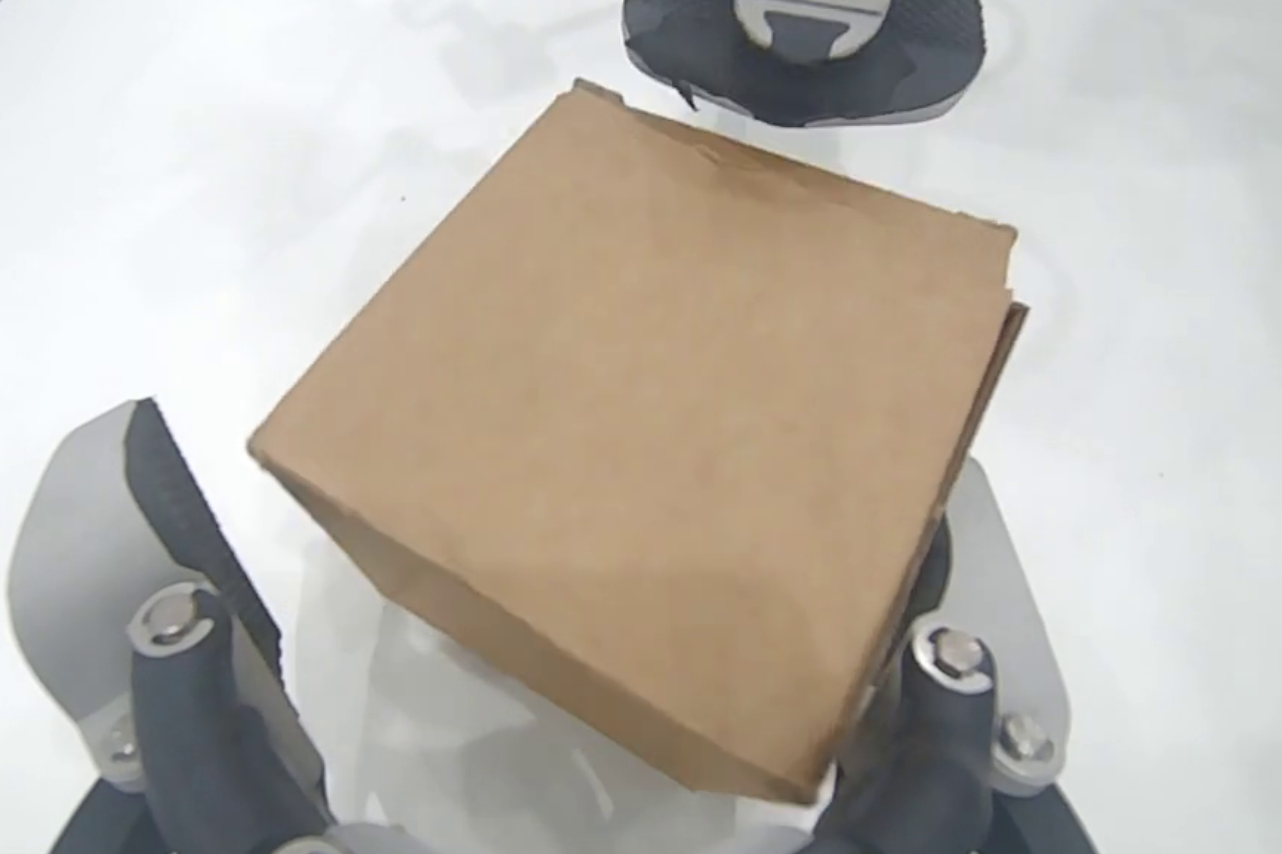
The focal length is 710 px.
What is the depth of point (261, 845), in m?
0.06
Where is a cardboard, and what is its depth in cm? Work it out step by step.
Pixel: (649, 429)
Opposite edges: (395, 274), (926, 547)
Span in the image = sqrt((926 - 395)^2 + (547 - 274)^2) = 597 px
Real span: about 8.3 cm
Distance = focal length * real span / span in the image = 710 * 8.3 / 597 = 9.9 cm
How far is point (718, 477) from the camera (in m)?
0.09
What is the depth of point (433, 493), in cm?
9.0
